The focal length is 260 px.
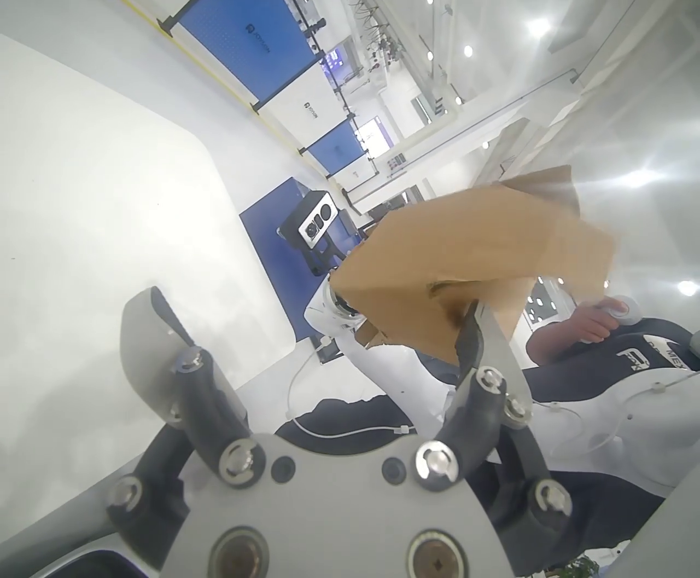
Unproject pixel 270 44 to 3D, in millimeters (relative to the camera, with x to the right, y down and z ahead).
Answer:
(-762, -2689, 2728)

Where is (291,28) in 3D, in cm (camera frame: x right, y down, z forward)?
(-52.9, -281.2, 265.9)

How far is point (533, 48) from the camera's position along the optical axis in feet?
12.543

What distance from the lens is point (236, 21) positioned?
2390mm

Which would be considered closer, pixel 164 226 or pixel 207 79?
pixel 164 226

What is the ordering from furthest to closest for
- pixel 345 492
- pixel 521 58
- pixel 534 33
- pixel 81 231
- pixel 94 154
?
pixel 521 58 → pixel 534 33 → pixel 94 154 → pixel 81 231 → pixel 345 492

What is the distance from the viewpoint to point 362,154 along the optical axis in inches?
199.97

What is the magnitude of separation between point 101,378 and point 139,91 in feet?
7.506

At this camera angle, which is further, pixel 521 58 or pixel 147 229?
pixel 521 58

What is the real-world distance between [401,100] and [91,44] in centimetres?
613.3

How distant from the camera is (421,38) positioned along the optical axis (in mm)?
4984

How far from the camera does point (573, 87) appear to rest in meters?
4.013

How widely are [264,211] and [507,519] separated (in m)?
0.737

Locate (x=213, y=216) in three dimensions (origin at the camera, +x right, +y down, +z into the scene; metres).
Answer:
(-0.275, -0.157, 0.559)

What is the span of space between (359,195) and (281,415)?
223.07 inches

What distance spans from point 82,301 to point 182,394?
314 mm

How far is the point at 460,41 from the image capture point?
454.5 centimetres

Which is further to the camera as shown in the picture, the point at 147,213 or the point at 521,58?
the point at 521,58

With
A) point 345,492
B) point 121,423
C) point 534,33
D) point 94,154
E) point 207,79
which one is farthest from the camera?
point 534,33

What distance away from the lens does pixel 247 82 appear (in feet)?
9.917

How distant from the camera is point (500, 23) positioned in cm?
389.1

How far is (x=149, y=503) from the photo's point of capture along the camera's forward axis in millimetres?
61

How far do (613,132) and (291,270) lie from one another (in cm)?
637.3
